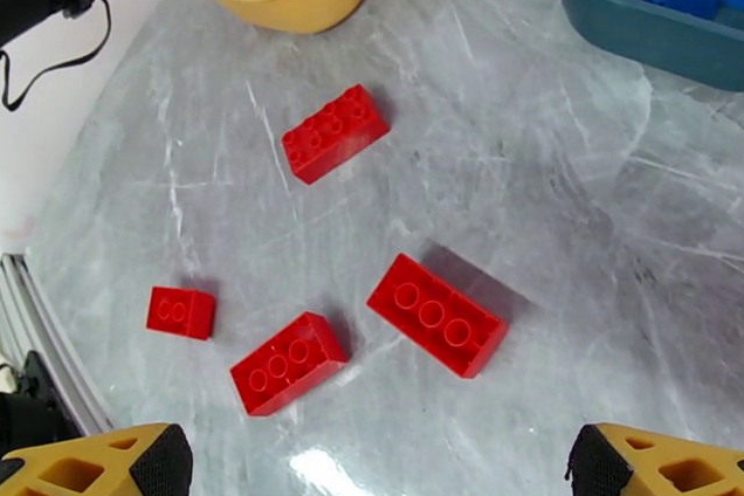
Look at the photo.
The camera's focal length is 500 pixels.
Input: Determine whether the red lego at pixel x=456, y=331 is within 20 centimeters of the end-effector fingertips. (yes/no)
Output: Yes.
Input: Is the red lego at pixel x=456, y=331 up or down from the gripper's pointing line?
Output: down
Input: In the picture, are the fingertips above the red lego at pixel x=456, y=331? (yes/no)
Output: No.
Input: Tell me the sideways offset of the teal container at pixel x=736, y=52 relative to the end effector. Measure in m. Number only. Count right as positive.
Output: 0.163
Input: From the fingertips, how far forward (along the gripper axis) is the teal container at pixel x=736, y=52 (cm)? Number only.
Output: 12.6
